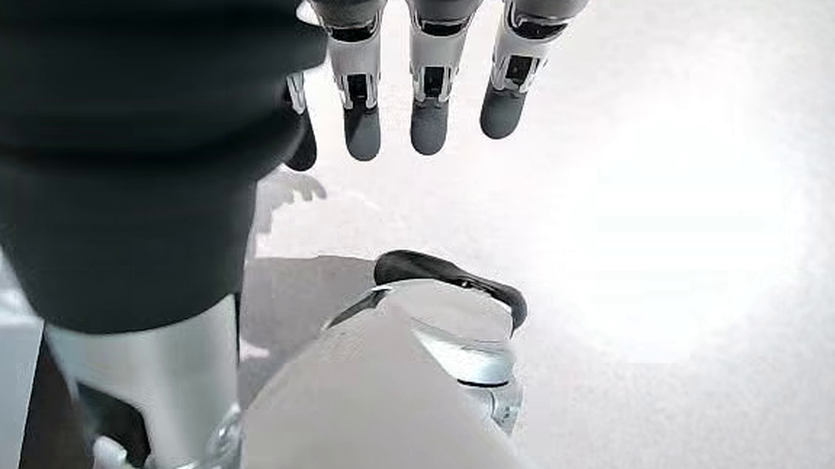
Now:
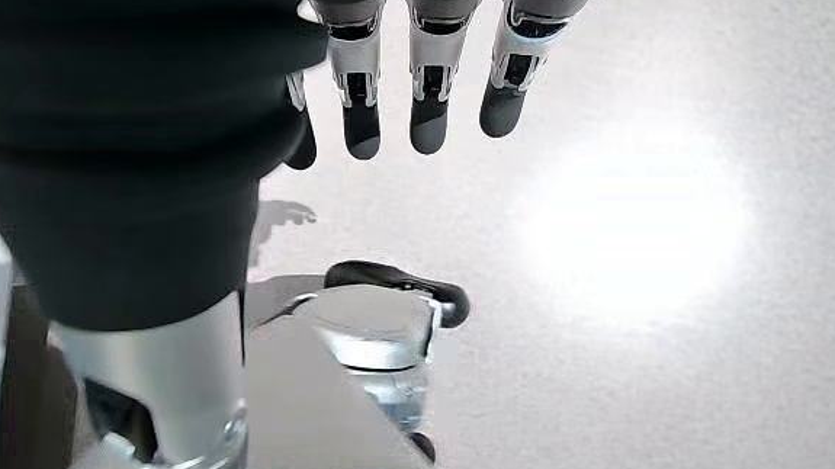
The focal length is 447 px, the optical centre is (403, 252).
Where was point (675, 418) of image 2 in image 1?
[734, 449]
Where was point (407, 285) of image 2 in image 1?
[464, 283]
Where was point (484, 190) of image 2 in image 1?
[553, 189]
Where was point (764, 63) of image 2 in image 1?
out of view
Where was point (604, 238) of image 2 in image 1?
[680, 253]
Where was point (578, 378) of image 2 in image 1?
[634, 396]
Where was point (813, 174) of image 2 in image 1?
out of view
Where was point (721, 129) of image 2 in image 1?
[822, 147]
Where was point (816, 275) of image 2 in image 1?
out of view
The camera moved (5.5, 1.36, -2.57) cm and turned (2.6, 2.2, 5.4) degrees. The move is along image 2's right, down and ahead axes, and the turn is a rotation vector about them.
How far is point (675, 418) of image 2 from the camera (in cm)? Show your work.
In image 1: (734, 449)
Lens distortion: small
With the camera's turn undone = (734, 449) rotated by (-2.6, -2.2, -5.4) degrees = (732, 436)
Disparity in x = 732 − 675 = 57 px
Pixels from centre = 732 − 403 = 329 px
Depth = (focal length × move right − pixels from centre × move ahead) / disparity = (447 × 5.5 − 329 × (-2.57)) / 57 = (2458.5 − (-845.53)) / 57 = 3304.03 / 57 = 58.0 cm
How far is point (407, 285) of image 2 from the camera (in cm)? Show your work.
In image 1: (464, 283)
Lens distortion: small
With the camera's turn undone = (464, 283) rotated by (-2.6, -2.2, -5.4) degrees = (450, 298)
Disparity in x = 450 − 407 = 43 px
Pixels from centre = 450 − 403 = 47 px
Depth = (focal length × move right − pixels from centre × move ahead) / disparity = (447 × 5.5 − 47 × (-2.57)) / 43 = (2458.5 − (-120.79)) / 43 = 2579.29 / 43 = 60.0 cm
